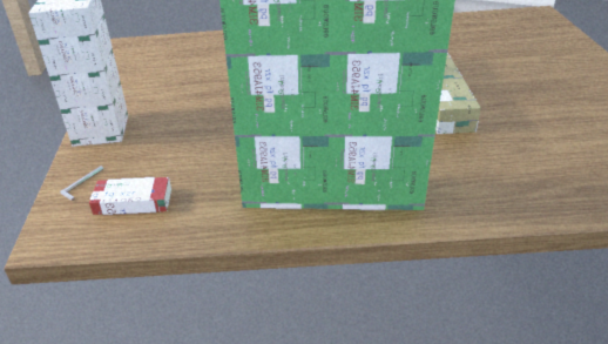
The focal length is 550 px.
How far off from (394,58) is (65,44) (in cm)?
40.9

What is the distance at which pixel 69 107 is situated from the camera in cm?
70.7

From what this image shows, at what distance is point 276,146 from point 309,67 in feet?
0.331

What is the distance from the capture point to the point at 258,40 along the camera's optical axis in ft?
1.670

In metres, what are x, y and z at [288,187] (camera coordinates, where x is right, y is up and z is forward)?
(-0.018, -0.017, 0.622)

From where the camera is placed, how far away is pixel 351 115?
56.0 cm

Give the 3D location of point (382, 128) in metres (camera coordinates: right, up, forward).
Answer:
(0.080, 0.045, 0.570)

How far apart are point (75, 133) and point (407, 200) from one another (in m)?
0.453

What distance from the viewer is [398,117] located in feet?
1.841

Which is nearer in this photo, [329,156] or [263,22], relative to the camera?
[263,22]

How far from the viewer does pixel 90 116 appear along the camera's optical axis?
0.721 meters

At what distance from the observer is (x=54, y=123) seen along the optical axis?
2.237 meters

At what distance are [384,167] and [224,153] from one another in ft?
0.760

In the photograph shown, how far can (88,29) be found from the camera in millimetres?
645

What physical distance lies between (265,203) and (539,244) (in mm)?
299

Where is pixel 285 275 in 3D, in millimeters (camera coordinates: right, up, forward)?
(-53, -297, 1596)

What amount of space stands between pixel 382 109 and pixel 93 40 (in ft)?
1.209

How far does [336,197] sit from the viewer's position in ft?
2.068

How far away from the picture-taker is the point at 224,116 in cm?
79.9
